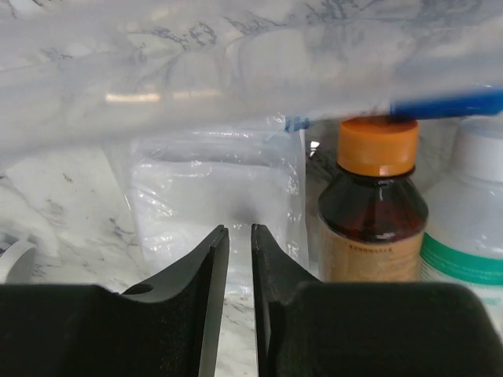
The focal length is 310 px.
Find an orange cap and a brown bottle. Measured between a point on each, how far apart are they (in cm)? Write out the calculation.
Orange cap: at (378, 145), depth ≈ 10.8 cm
Brown bottle: at (372, 211), depth ≈ 11.7 cm
Offset in the image plane ≈ 2.4 cm
Depth offset = 11.7 − 10.8 = 0.9 cm
Total distance = √(offset in the image plane² + depth offset²) = √(2.4² + 0.9²) = 2.6 cm
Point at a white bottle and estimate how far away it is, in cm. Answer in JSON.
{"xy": [461, 250], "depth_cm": 12.0}
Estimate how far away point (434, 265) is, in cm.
13.2
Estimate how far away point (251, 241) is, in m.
0.165
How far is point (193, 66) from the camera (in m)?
0.134
